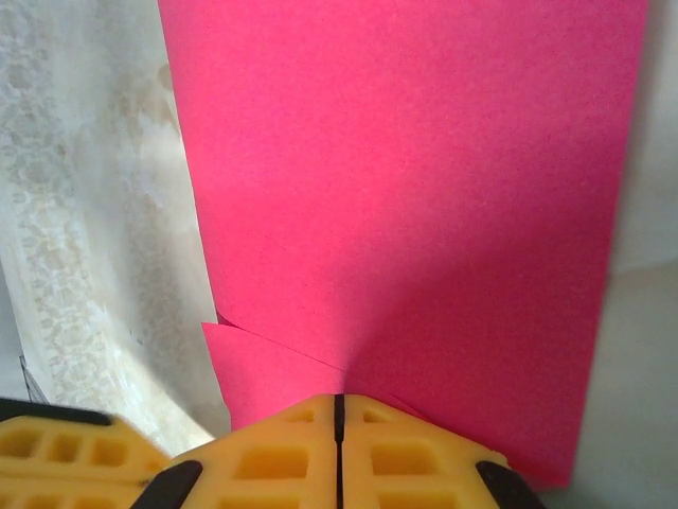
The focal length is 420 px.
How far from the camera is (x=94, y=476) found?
0.116 meters

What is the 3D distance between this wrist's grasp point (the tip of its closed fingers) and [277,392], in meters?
0.027

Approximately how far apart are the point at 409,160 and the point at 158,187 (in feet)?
0.343

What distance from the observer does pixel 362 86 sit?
71mm

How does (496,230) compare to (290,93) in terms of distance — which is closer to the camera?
(496,230)

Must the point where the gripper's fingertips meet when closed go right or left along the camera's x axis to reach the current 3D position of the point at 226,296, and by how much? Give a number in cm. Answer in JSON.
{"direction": "left", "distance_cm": 3.3}

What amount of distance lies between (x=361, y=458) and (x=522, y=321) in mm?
32

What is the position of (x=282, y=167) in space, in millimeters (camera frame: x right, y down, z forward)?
(-12, -20, 91)

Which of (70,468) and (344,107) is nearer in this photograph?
(344,107)

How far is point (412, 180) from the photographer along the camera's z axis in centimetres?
6.9

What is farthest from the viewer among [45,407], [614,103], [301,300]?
[45,407]

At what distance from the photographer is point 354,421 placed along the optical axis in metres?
0.076

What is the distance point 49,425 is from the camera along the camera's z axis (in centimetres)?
12.4

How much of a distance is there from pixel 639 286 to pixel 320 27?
2.56 inches

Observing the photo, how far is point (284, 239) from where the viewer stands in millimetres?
96

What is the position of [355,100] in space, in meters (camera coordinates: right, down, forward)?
(0.003, -0.028, 0.073)

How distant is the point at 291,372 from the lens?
10.6cm

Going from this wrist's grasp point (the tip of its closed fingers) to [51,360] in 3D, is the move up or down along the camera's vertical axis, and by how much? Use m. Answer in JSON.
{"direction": "down", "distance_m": 0.058}

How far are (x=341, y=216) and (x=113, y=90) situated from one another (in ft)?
0.400

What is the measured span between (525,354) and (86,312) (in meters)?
0.263

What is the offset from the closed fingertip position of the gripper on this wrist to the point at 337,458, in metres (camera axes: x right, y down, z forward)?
(-0.001, -0.003, -0.025)

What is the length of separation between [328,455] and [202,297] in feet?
0.277

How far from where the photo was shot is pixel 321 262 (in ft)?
0.292

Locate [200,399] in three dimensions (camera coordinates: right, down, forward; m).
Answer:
(-0.052, 0.052, 0.155)

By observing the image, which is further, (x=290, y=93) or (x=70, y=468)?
(x=70, y=468)

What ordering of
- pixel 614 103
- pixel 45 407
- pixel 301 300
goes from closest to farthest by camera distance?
pixel 614 103
pixel 301 300
pixel 45 407

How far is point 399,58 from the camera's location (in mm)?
65
